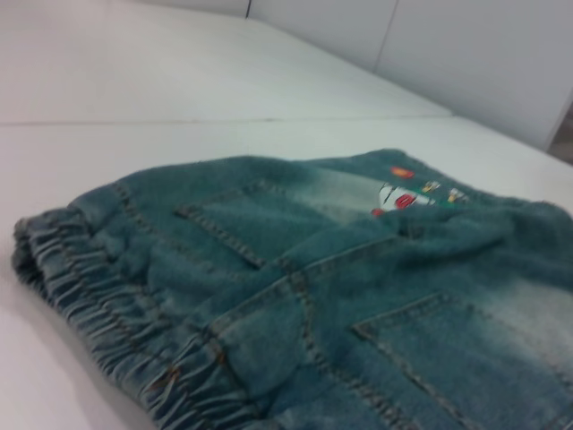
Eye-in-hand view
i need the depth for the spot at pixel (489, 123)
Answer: About 1.027 m.
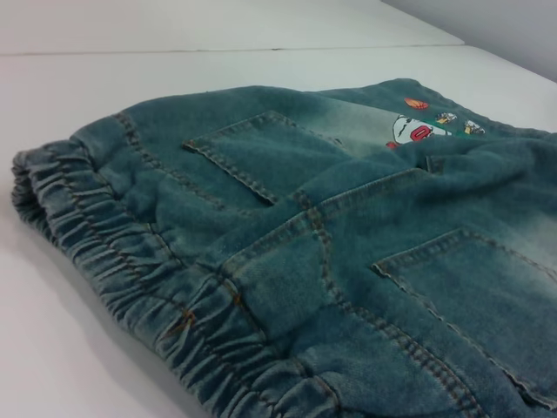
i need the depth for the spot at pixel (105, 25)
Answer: About 0.566 m.
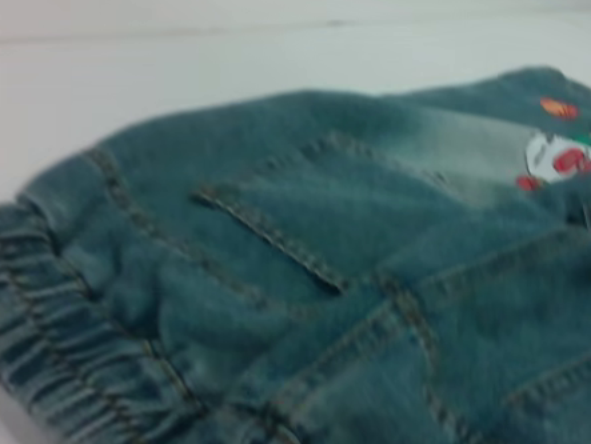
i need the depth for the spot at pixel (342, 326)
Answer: About 0.299 m.
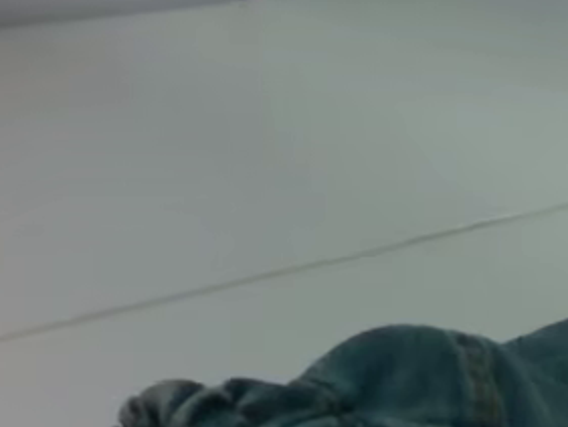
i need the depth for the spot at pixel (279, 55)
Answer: About 0.867 m.
